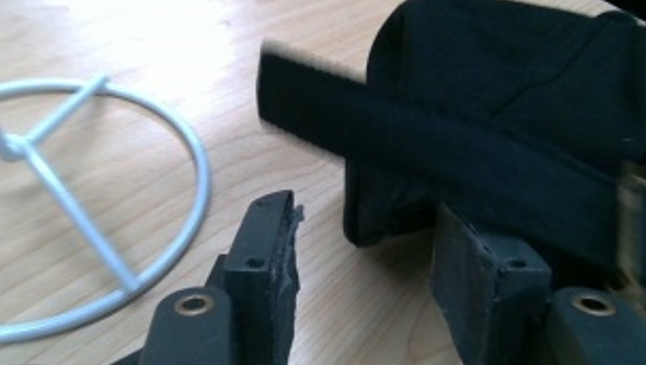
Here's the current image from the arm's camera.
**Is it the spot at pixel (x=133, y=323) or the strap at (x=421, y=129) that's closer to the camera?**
The strap at (x=421, y=129).

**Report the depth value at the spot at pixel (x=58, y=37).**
Around 26.1 cm.

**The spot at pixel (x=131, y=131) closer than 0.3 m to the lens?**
Yes.

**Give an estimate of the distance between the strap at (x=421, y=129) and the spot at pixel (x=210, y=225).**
Around 12.9 cm.

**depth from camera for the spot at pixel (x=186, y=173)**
Around 21.2 cm.

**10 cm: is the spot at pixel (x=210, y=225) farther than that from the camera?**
Yes.

